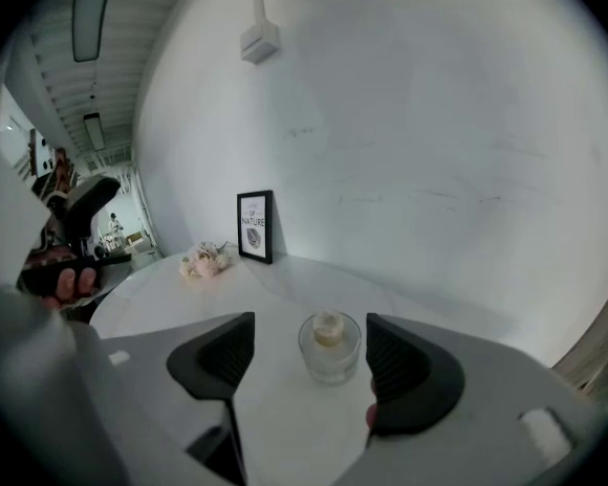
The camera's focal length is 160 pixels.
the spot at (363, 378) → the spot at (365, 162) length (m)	0.329
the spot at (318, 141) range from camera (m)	0.282
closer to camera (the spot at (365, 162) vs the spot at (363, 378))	spot at (363, 378)
